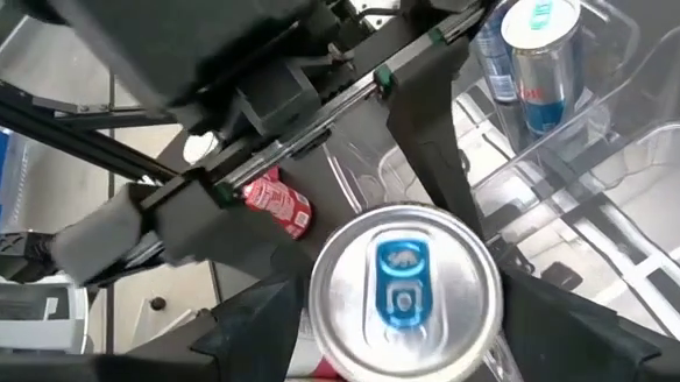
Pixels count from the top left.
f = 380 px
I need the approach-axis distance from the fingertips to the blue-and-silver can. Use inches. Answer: 8.1 inches
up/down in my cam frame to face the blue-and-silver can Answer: up
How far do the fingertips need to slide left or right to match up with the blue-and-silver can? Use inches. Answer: right: 4.7 inches
